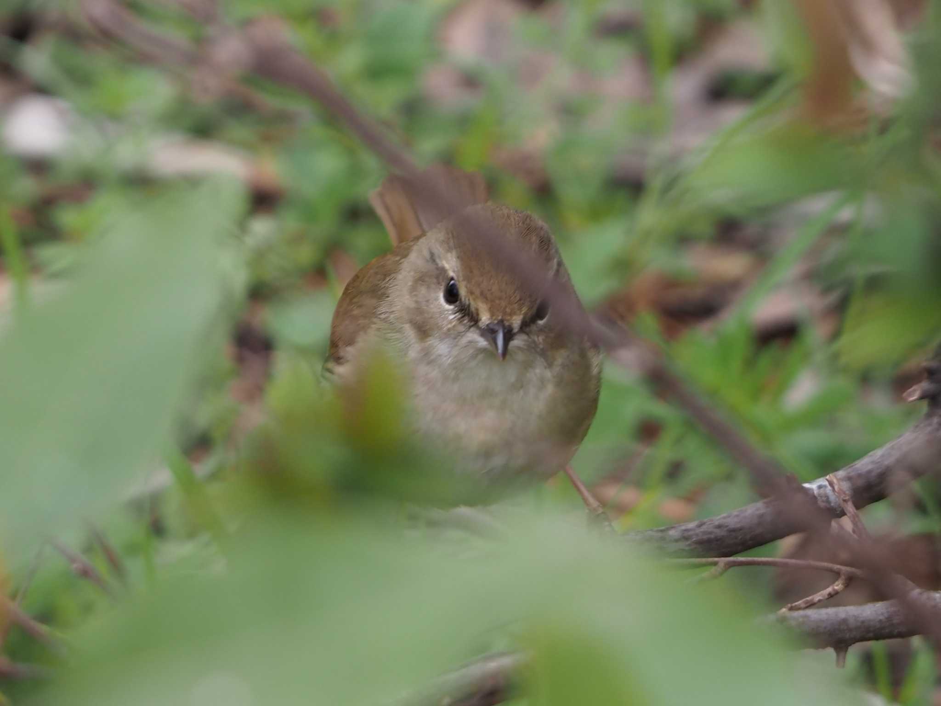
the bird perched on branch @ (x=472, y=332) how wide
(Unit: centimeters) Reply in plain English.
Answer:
That'd be about 5.3 cm.
